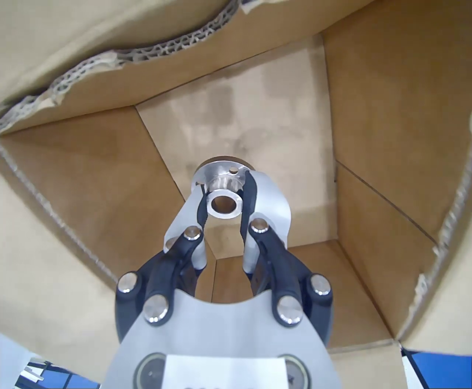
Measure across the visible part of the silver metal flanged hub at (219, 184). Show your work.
Real span ≈ 4.4 cm
Edges: (211, 214), (227, 156)
Apparent span = sqrt((227 - 211)^2 + (214 - 156)^2) = 60 px
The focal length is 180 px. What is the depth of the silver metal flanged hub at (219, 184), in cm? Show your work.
Depth = focal length * real span / apparent span = 180 * 4.4 / 60 = 13.2 cm
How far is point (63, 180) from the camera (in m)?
0.117
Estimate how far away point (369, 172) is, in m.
0.158
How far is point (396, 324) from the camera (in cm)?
15.5
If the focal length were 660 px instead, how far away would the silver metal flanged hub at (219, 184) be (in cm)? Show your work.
Depth = focal length * real span / apparent span = 660 * 4.4 / 60 = 48.4 cm
